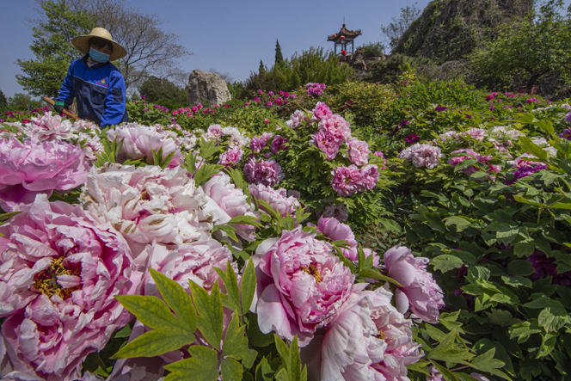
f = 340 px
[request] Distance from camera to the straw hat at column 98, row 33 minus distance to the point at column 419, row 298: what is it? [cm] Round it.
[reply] 157 cm
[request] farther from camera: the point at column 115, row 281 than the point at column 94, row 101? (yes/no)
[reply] no
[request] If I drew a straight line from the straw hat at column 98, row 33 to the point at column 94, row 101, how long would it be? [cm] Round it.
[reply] 45 cm
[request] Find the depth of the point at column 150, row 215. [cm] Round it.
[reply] 57 cm
